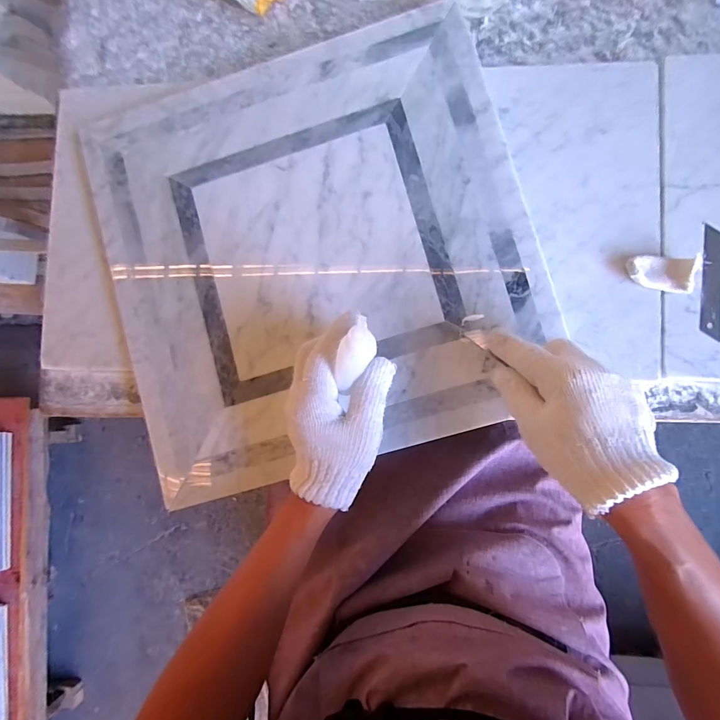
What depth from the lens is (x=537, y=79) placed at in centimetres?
36.0

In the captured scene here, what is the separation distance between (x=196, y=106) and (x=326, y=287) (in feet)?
0.766

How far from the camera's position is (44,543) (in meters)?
1.158

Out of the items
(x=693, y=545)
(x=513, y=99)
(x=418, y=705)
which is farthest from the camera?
(x=513, y=99)

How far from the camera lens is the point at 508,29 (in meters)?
0.386

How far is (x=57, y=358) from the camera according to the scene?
0.405 meters

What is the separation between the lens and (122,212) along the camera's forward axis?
398 mm

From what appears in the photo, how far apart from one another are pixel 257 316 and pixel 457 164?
23.5cm

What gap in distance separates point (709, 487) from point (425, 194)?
117.4 cm

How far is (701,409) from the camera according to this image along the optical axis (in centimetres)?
31.3

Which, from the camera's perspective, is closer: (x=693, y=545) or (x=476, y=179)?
(x=693, y=545)

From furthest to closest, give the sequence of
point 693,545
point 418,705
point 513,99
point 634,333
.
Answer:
point 513,99 > point 634,333 > point 418,705 > point 693,545

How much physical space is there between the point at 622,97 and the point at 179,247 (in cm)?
44.5

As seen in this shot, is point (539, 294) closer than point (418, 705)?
No

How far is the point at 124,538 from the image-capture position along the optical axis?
1.219 metres

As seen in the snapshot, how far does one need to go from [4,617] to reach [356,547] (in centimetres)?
135.2

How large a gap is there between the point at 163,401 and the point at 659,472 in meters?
0.404

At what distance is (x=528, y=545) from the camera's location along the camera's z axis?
1.173 ft

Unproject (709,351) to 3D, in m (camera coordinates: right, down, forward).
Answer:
(0.314, -0.006, 0.308)

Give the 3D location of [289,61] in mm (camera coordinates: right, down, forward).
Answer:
(-66, -290, 392)

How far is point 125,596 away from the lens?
3.911 ft

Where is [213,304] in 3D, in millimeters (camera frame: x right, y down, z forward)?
(-139, -50, 370)

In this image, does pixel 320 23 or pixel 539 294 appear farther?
pixel 320 23
